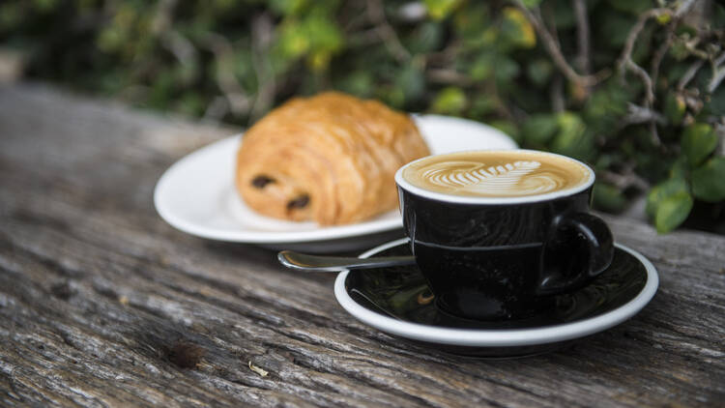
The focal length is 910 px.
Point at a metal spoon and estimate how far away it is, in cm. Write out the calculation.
Pixel: (337, 262)
Opposite edges: (279, 261), (415, 262)
Size in the image = sqrt((415 - 279)^2 + (262 - 261)^2) = 136 px
Physical size ≈ 6.4 cm
Distance = focal length * physical size / size in the image = 910 * 6.4 / 136 = 42.8 cm
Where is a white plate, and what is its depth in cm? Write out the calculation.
Pixel: (232, 219)
Opposite edges: (159, 214), (513, 147)
Size in the image = sqrt((513 - 159)^2 + (214 - 147)^2) = 360 px
Physical size ≈ 23.8 cm
Distance = focal length * physical size / size in the image = 910 * 23.8 / 360 = 60.2 cm
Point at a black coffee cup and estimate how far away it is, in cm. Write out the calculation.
Pixel: (504, 247)
Opposite edges: (411, 245), (612, 248)
Size in the image = sqrt((612 - 411)^2 + (248 - 245)^2) = 201 px
Physical size ≈ 8.4 cm
Distance = focal length * physical size / size in the image = 910 * 8.4 / 201 = 38.0 cm
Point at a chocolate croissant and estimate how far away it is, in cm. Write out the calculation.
Pixel: (327, 160)
Opposite edges: (236, 175), (423, 142)
Size in the image = sqrt((423 - 236)^2 + (175 - 142)^2) = 190 px
Physical size ≈ 11.9 cm
Distance = focal length * physical size / size in the image = 910 * 11.9 / 190 = 57.0 cm
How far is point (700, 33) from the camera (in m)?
0.52
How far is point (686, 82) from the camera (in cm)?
53.7
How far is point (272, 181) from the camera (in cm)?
58.4
